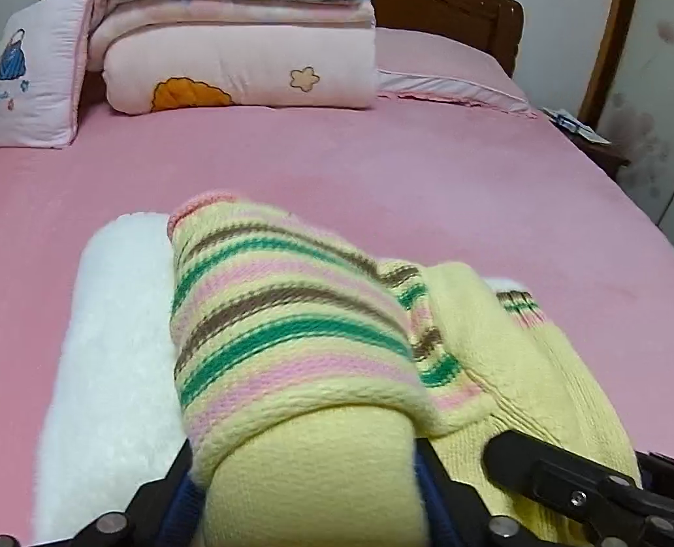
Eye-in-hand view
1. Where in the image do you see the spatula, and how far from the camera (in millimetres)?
No spatula in this image
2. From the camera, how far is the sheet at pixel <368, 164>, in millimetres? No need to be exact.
699 mm
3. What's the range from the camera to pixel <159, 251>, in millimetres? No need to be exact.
202 mm
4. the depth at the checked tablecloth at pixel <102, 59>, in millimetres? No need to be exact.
Checked tablecloth not visible
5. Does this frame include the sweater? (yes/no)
Yes
